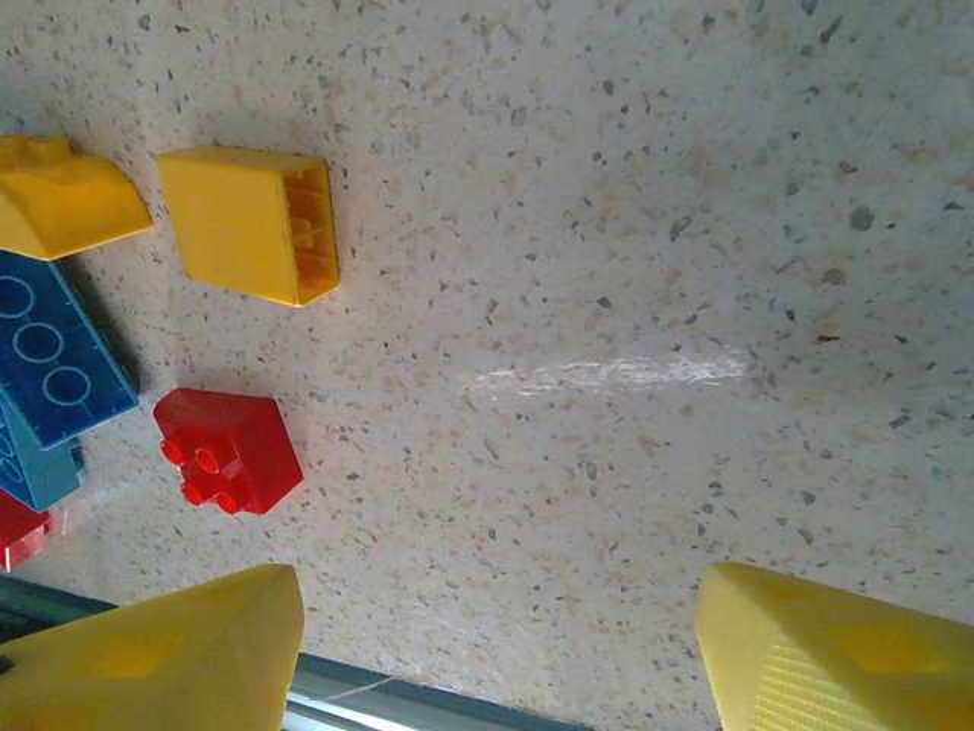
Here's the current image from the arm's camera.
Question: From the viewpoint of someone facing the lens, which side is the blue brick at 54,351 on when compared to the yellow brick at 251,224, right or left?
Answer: right

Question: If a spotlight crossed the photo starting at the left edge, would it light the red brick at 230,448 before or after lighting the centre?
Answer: before

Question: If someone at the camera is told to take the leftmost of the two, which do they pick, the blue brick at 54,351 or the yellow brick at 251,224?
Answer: the blue brick

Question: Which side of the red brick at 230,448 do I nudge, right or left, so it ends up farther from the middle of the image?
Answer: right

